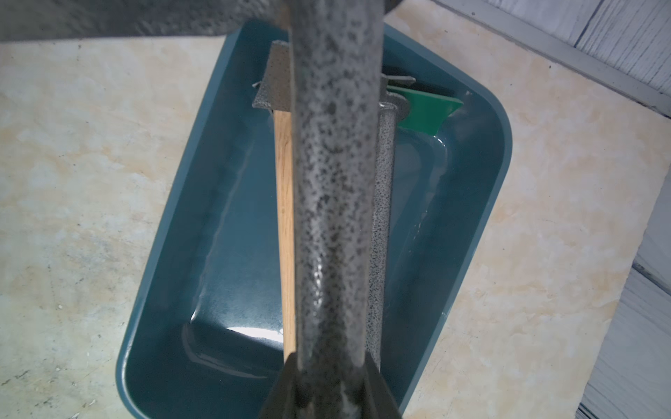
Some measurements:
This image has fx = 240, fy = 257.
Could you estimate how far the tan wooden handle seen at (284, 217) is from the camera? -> around 208 mm
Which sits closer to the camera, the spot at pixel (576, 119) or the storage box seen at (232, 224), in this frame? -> the storage box seen at (232, 224)
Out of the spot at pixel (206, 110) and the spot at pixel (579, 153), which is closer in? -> the spot at pixel (206, 110)
